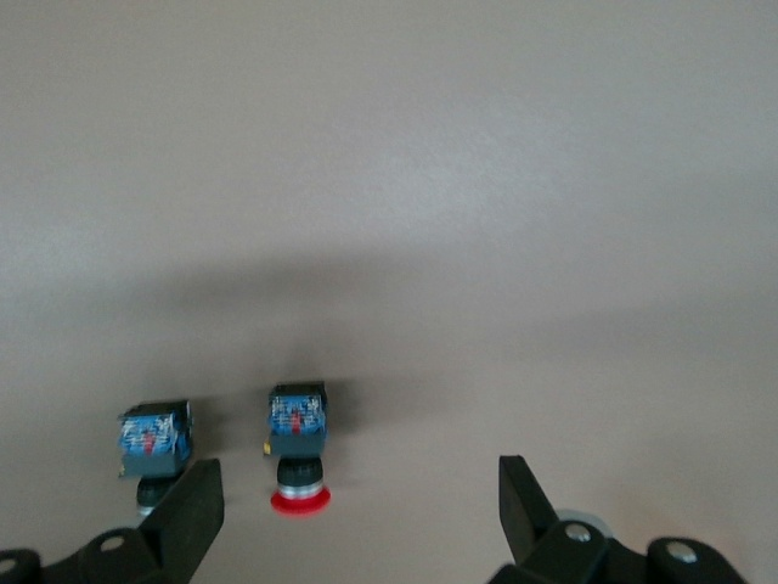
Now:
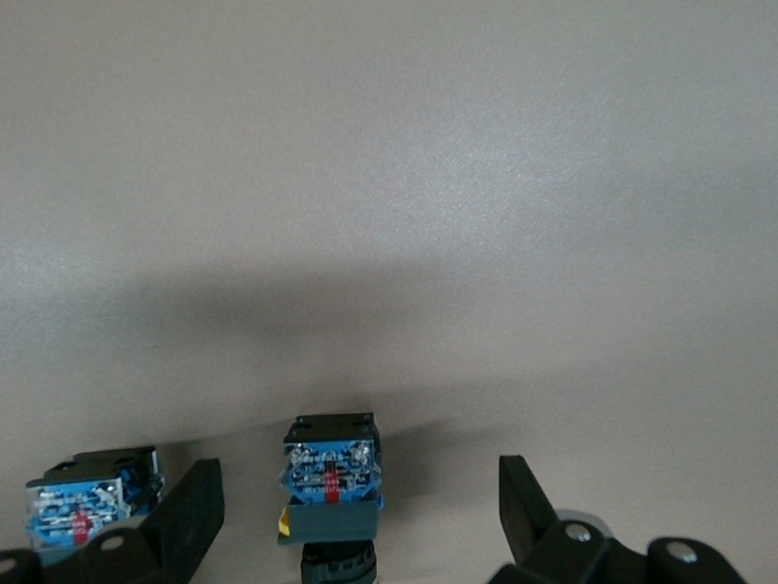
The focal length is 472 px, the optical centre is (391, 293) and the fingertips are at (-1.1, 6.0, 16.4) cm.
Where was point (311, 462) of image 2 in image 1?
[284, 409]
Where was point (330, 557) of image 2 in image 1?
[294, 464]
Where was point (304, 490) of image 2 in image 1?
[279, 427]
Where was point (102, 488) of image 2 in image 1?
[161, 419]
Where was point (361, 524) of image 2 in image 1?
[313, 448]
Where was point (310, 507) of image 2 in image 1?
[283, 437]
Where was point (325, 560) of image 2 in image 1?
[291, 466]
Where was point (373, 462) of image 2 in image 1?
[320, 410]
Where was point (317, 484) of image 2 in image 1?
[287, 423]
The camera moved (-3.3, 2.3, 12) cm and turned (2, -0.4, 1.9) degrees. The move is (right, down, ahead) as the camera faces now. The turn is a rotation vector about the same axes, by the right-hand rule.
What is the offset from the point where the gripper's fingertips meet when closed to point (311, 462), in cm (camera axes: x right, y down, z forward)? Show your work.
In image 1: (284, 409)
Lens distortion: small
Without the rotation = (284, 409) rotated by (-2, 0.4, -1.9) degrees = (291, 430)
Shift in y = 430 - 462 = -32 px
Pixels from centre = 430 - 293 = 137 px
Depth = (focal length * move down - pixels from centre * move ahead) / shift = (472 * 2.3 - 137 * 12) / (-32) = (1085.6 - 1644) / (-32) = -558.4 / (-32) = 17.4 cm
Right of the camera = (x - centre x) * depth / focal length = (311 - 391) * 17.4 / 472 = -2.9 cm
Down from the camera = (y - centre y) * depth / focal length = (462 - 293) * 17.4 / 472 = 6.2 cm
From the fingertips = (right, down, depth) - fingertips = (-2.9, 6.2, 17.4) - (-1.1, 6.0, 16.4) = (-1.8, 0.2, 1.0) cm
Between the fingers? maybe
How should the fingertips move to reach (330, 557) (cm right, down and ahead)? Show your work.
In image 1: (294, 464)
Lens distortion: small
Without the rotation = (294, 464) rotated by (-2, 0.4, -1.9) degrees = (302, 486)
Shift in y = 486 - 557 = -71 px
Pixels from centre = 486 - 293 = 193 px
Depth = (focal length * move down - pixels from centre * move ahead) / shift = (472 * 2.3 - 193 * 12) / (-71) = (1085.6 - 2316) / (-71) = -1230.4 / (-71) = 17.3 cm
Right of the camera = (x - centre x) * depth / focal length = (330 - 391) * 17.3 / 472 = -2.2 cm
Down from the camera = (y - centre y) * depth / focal length = (557 - 293) * 17.3 / 472 = 9.7 cm
From the fingertips = (right, down, depth) - fingertips = (-2.2, 9.7, 17.3) - (-1.1, 6.0, 16.4) = (-1.1, 3.7, 0.9) cm
Between the fingers? no
